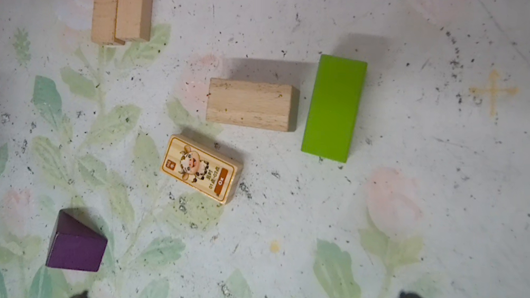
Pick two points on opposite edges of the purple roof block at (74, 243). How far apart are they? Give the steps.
Real size ≈ 4.2 cm
Endpoints: (52, 236), (103, 252)
Size in pixels = √((103 - 52)² + (252 - 236)²) = 53 px
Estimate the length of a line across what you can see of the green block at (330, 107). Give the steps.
Real size ≈ 2.9 cm
Endpoints: (311, 103), (357, 113)
Size in pixels = √((357 - 311)² + (113 - 103)²) = 47 px
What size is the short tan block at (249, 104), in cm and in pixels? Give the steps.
Real size ≈ 6.3 cm
Endpoints: (207, 100), (297, 109)
Size in pixels = √((297 - 207)² + (109 - 100)²) = 90 px
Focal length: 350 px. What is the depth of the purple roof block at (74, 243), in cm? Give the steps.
Distance from the camera = focal length · real size / size in pixels = 350 · 4.2 / 53 = 27.7 cm
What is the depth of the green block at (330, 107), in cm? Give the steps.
Distance from the camera = focal length · real size / size in pixels = 350 · 2.9 / 47 = 21.6 cm
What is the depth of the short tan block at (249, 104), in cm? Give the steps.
Distance from the camera = focal length · real size / size in pixels = 350 · 6.3 / 90 = 24.5 cm
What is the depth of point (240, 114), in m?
0.243
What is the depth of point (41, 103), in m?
0.339
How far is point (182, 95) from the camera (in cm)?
29.1
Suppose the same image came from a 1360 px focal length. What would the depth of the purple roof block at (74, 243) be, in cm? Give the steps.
Distance from the camera = focal length · real size / size in pixels = 1360 · 4.2 / 53 = 107.8 cm
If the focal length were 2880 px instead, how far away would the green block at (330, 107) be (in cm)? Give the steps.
Distance from the camera = focal length · real size / size in pixels = 2880 · 2.9 / 47 = 177.7 cm
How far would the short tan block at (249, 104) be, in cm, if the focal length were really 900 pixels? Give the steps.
Distance from the camera = focal length · real size / size in pixels = 900 · 6.3 / 90 = 63.0 cm
